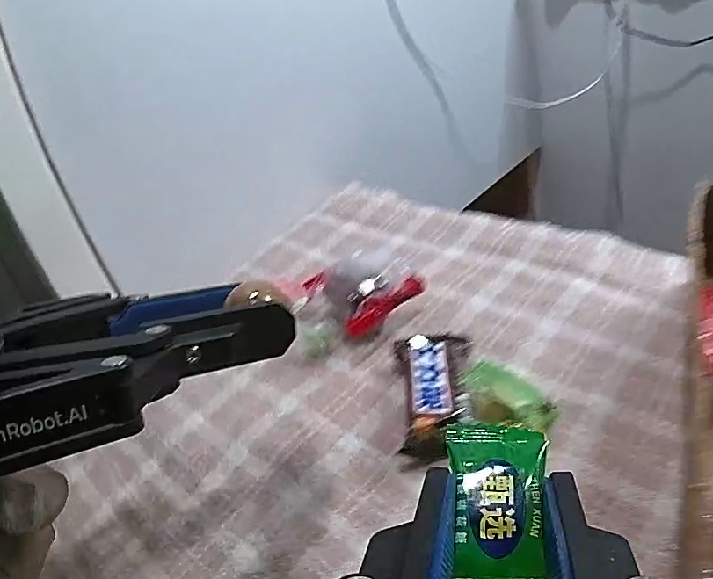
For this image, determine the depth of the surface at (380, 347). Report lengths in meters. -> 0.314 meters.
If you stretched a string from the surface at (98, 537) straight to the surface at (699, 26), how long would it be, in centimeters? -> 76.2 centimeters.
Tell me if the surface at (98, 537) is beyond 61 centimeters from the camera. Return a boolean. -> False
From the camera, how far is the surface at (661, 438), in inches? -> 8.1 inches.
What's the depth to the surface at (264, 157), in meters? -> 0.459 meters.
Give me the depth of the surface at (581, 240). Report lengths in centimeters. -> 33.8 centimeters.
